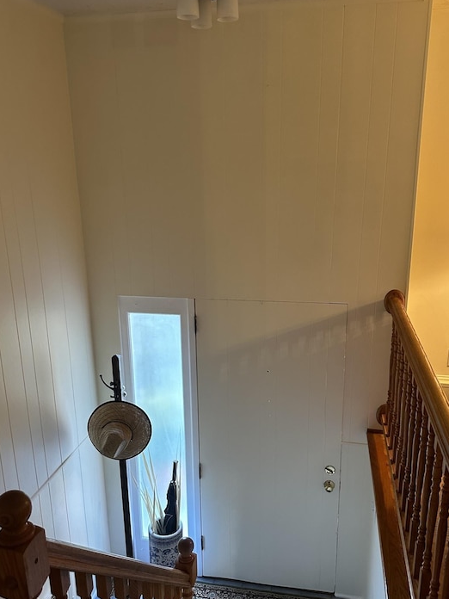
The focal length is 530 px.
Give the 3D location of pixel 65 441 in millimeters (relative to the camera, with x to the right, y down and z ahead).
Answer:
(-856, 764, 2871)

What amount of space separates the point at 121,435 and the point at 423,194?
2.06 meters

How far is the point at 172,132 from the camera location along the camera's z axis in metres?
2.80

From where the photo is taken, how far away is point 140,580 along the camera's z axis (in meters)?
1.63

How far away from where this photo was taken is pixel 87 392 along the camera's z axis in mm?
3147

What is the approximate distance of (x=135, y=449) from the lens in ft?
8.99

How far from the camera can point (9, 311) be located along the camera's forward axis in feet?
7.61

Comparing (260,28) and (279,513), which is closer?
(260,28)

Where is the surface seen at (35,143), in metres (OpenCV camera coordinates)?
(-0.89, -0.73, 2.53)

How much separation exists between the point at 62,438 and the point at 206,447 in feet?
2.84

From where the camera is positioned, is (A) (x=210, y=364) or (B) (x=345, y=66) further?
(A) (x=210, y=364)

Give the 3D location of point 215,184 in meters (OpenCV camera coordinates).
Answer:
(-0.05, -0.61, 2.82)

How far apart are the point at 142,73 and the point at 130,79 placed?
7 cm

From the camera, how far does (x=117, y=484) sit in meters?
3.42

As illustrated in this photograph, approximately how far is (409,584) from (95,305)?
2155mm

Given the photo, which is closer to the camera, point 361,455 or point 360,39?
point 360,39

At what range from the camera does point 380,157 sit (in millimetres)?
2631

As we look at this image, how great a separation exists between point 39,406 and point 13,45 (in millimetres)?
1633

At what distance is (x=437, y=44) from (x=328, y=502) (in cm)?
258

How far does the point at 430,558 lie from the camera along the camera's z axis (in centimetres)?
157

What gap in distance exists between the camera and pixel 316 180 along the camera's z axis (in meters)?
2.71
